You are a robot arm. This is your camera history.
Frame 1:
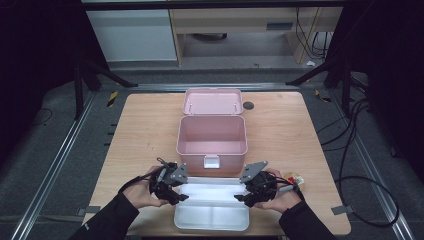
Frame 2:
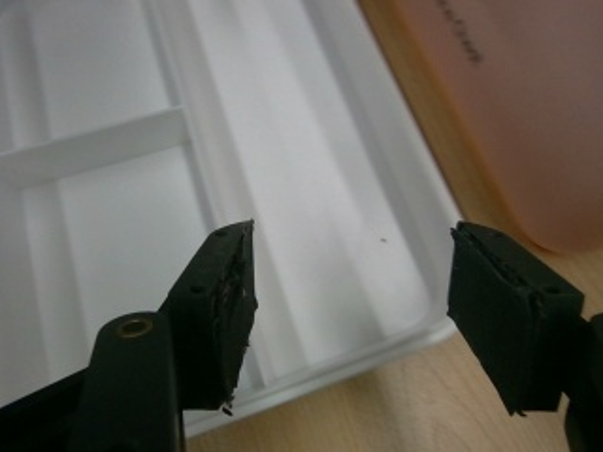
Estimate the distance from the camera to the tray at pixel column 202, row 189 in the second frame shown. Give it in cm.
17.4
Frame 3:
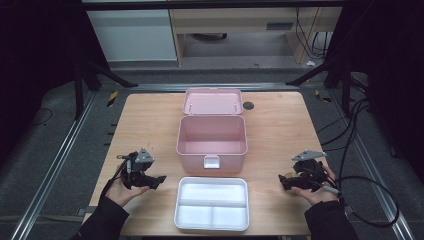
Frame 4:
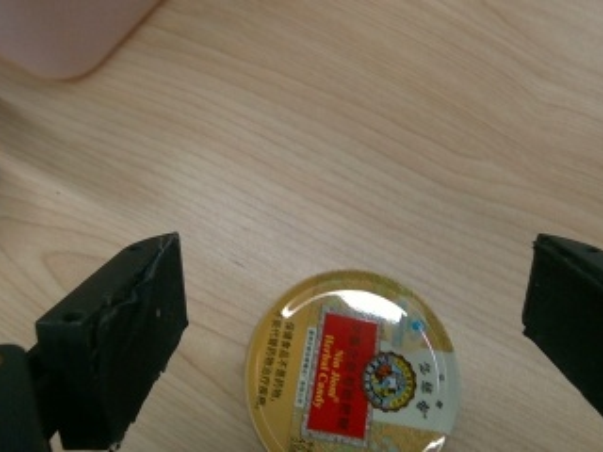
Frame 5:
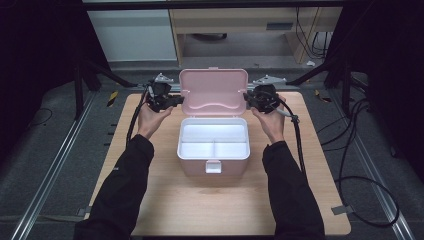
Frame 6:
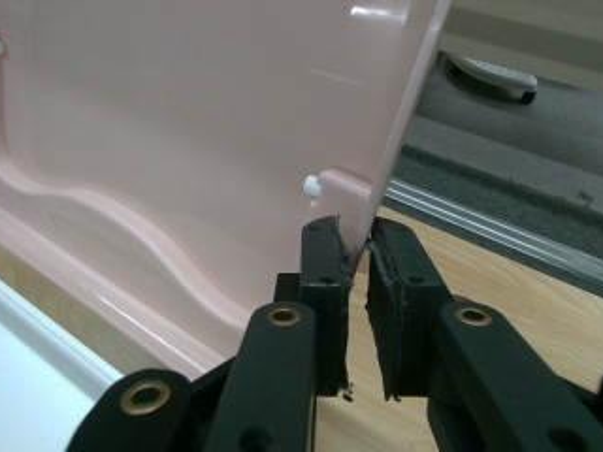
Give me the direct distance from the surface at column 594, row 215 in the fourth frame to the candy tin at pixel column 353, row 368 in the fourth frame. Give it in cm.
14.0
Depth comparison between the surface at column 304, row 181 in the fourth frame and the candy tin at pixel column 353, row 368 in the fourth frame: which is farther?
surface at column 304, row 181 in the fourth frame
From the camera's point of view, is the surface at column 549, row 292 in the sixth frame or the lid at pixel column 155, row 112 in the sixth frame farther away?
surface at column 549, row 292 in the sixth frame
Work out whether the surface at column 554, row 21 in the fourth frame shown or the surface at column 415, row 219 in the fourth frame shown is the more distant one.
surface at column 554, row 21 in the fourth frame shown
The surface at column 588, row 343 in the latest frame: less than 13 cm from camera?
no
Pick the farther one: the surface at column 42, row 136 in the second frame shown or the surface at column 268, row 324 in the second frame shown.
surface at column 42, row 136 in the second frame shown
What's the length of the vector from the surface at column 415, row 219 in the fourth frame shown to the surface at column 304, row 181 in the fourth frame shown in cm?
5.1
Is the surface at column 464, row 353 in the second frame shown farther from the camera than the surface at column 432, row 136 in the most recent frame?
no
